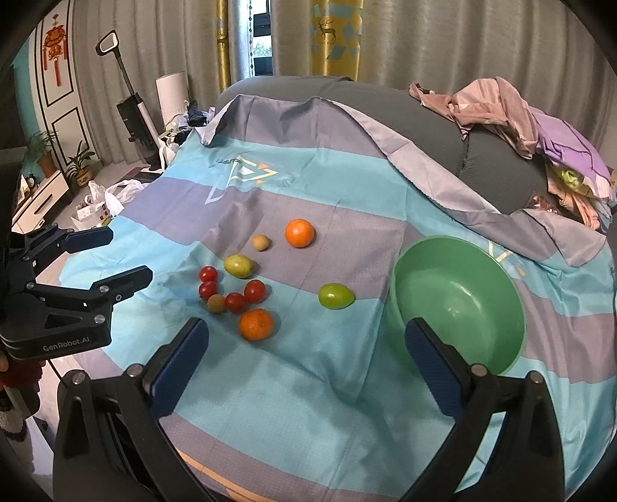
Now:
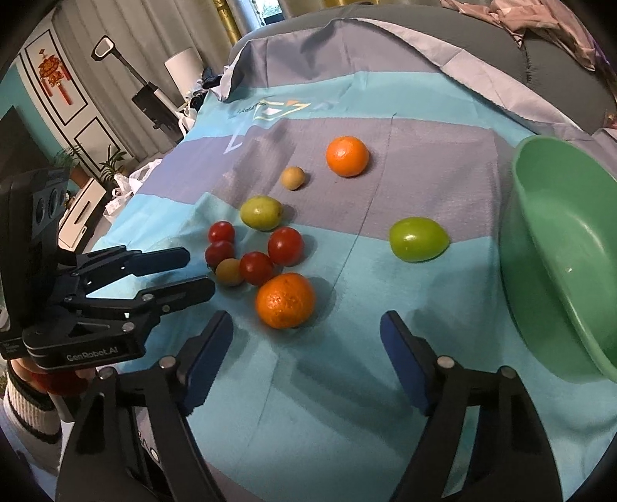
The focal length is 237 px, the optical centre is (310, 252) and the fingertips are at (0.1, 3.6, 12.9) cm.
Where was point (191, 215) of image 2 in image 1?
[186, 256]
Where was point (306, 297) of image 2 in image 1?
[269, 324]
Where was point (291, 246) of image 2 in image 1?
[259, 292]
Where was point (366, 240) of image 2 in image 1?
[305, 293]
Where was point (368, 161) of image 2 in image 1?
[313, 238]
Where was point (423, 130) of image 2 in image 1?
[356, 218]
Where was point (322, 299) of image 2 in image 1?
[276, 326]
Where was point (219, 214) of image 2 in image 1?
[206, 259]
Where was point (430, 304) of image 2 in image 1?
[337, 335]
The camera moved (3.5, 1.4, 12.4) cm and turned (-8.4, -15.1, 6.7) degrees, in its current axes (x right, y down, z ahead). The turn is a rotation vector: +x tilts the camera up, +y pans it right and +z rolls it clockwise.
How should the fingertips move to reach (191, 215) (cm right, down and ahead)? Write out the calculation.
In image 1: (186, 256)
Lens distortion: large, but it mostly cancels out here
Without the rotation = (186, 256) rotated by (8.4, 15.1, -6.7) degrees = (256, 232)
Disparity in x = 256 - 191 = 65 px
Pixels from centre = 256 - 310 = -54 px
Depth = (focal length × move right - pixels from centre × move ahead) / disparity = (237 × 3.5 - (-54) × 12.4) / 65 = (829.5 - (-669.6)) / 65 = 1499.1 / 65 = 23.1 cm
Right of the camera ≈ -12.9 cm
Down from the camera ≈ -4.1 cm
From the fingertips = (right, down, depth) - fingertips = (-12.9, -4.1, 23.1) - (0.1, 3.6, 12.9) = (-13.0, -7.7, 10.2) cm
Would closing now pinch that exact spot? no
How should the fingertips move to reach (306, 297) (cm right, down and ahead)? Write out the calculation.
In image 1: (269, 324)
Lens distortion: small
Without the rotation = (269, 324) rotated by (8.4, 15.1, -6.7) degrees = (339, 287)
Disparity in x = 339 - 306 = 33 px
Pixels from centre = 339 - 310 = 29 px
Depth = (focal length × move right - pixels from centre × move ahead) / disparity = (237 × 3.5 - 29 × 12.4) / 33 = (829.5 - 359.6) / 33 = 469.9 / 33 = 14.2 cm
Right of the camera = (x - centre x) × depth / focal length = (306 - 310) × 14.2 / 237 = -0.2 cm
Down from the camera = (y - centre y) × depth / focal length = (297 - 252) × 14.2 / 237 = 2.7 cm
From the fingertips = (right, down, depth) - fingertips = (-0.2, 2.7, 14.2) - (0.1, 3.6, 12.9) = (-0.3, -0.9, 1.3) cm
Would closing now pinch that exact spot? maybe
